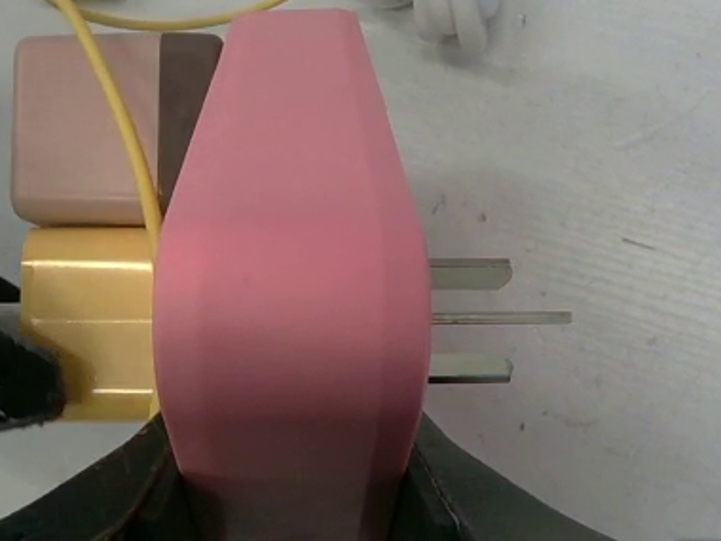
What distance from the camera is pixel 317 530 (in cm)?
10.8

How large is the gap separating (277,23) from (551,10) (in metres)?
0.13

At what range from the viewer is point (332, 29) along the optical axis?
154 millimetres

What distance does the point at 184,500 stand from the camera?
99 mm

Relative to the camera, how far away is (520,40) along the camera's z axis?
9.96 inches

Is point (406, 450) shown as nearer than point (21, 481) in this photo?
Yes

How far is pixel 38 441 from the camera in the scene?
289 mm

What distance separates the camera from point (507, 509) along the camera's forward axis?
85 mm

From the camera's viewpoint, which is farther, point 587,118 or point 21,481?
point 21,481

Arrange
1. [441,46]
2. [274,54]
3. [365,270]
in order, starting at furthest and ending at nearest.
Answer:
[441,46], [274,54], [365,270]

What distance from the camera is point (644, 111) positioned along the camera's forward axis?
9.40 inches

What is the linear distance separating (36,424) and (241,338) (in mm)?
76

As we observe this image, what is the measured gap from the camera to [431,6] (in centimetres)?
23.0

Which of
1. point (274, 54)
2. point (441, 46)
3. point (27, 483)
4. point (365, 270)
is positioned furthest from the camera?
point (27, 483)

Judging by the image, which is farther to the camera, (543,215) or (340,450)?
(543,215)

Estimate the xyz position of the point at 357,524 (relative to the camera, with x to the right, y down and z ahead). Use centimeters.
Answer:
(0.0, 3.7, 10.7)

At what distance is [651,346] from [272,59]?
0.15 metres

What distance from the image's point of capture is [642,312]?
0.759 ft

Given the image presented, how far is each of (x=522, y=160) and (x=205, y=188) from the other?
0.17 meters

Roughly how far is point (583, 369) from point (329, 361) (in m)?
0.17

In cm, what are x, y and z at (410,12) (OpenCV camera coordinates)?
(1.7, -8.9, 26.5)

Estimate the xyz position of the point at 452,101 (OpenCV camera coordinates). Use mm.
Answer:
(30, -56, 257)
